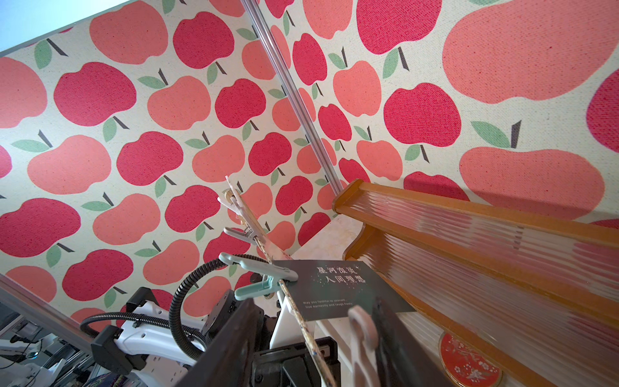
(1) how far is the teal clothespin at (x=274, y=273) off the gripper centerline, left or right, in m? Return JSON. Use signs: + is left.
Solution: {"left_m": 0.034}
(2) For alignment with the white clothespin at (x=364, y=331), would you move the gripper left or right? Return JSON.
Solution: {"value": "right"}
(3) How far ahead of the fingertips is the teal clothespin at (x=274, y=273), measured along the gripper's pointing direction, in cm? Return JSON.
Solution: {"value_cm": 7.8}
